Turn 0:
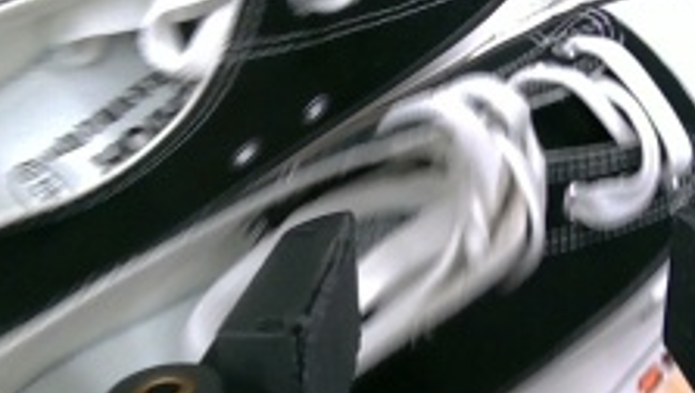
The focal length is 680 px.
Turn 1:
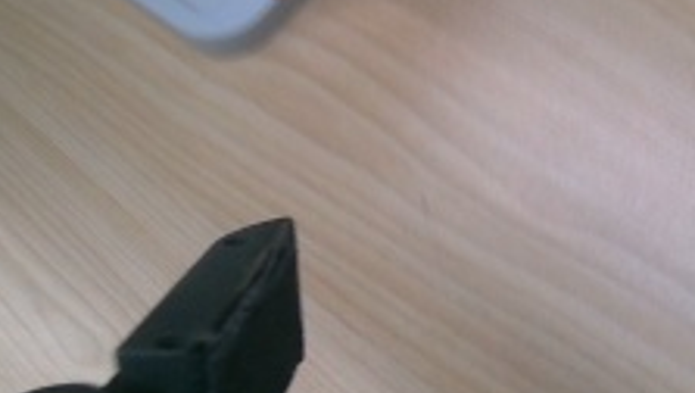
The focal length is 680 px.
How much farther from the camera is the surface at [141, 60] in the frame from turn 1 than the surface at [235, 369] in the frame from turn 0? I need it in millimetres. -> 197 mm
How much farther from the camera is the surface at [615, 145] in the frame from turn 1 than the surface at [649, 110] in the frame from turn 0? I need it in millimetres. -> 34 mm
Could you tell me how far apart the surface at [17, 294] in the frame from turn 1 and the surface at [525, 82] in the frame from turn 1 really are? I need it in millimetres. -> 187 mm
